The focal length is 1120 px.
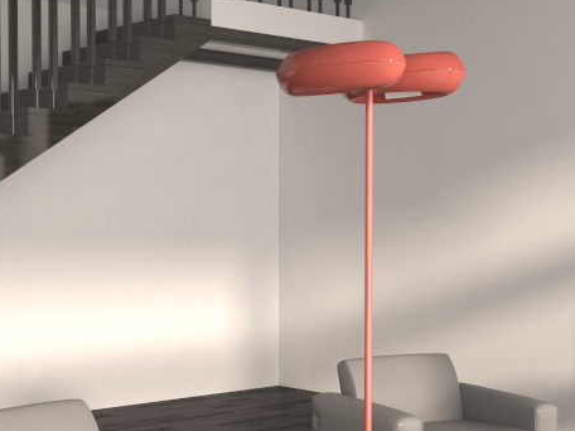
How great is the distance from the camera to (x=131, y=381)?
8.61 metres

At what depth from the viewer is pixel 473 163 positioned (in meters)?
8.03

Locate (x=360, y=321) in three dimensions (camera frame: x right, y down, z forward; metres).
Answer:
(0.58, 0.85, 8.87)

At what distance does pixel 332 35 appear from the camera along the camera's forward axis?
865 centimetres

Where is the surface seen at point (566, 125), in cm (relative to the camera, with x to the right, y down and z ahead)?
(186, -60, 744)

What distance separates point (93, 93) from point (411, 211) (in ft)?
8.57

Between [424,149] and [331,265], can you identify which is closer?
[424,149]

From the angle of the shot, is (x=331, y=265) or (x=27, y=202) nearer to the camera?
(x=27, y=202)

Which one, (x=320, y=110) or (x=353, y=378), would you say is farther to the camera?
(x=320, y=110)

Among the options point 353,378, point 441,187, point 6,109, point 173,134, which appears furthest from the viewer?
point 173,134

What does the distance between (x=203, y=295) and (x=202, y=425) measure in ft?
5.15

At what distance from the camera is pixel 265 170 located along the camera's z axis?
9.51 m

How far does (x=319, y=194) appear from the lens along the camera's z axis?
9229 millimetres

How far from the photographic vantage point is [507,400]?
556 centimetres

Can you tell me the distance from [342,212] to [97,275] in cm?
202

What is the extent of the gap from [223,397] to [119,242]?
1.53m

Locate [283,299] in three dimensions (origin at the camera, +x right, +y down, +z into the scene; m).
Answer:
(-0.04, 0.72, 9.57)

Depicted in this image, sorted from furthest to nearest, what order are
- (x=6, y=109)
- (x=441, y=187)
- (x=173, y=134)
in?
(x=173, y=134) → (x=441, y=187) → (x=6, y=109)

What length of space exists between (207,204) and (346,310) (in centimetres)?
142

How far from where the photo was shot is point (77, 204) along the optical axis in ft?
27.2

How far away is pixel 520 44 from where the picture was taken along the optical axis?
773 centimetres

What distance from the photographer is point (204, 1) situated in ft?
26.0

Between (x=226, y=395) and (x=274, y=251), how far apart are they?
51.9 inches
